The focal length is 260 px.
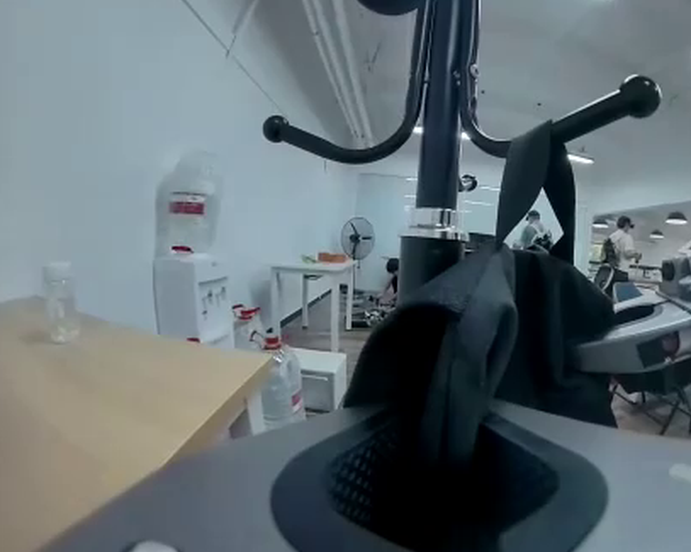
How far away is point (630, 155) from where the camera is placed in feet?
9.300

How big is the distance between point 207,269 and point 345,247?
353.2 centimetres

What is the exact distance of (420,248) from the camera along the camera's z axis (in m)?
0.169

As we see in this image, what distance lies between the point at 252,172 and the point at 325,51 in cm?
131.7

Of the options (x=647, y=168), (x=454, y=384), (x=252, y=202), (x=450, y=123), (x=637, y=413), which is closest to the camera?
(x=454, y=384)

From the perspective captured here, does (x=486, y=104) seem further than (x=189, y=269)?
Yes

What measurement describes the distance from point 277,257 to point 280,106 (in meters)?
1.443

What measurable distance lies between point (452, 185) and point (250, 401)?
45.6cm

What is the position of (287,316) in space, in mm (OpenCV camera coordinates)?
(-654, 452, 2964)

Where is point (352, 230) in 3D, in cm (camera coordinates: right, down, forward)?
(10.7, -82.5, 464.9)

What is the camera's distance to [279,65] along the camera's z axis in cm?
198.4

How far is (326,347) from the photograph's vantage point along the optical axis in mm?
2413

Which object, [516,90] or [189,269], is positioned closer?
[189,269]

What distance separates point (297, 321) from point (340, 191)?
2751mm

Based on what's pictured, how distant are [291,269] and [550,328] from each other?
1.997m

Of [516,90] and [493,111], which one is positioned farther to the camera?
[493,111]

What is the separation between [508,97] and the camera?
3.157m

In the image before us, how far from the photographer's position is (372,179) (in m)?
4.626

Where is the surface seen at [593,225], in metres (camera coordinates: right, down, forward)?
(5.522, -1.233, 3.974)

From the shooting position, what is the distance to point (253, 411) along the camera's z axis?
44.6 centimetres

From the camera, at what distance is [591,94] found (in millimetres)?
2244

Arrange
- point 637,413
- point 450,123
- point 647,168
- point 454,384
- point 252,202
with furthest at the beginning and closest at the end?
1. point 647,168
2. point 252,202
3. point 637,413
4. point 450,123
5. point 454,384

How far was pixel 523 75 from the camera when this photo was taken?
255.0 centimetres
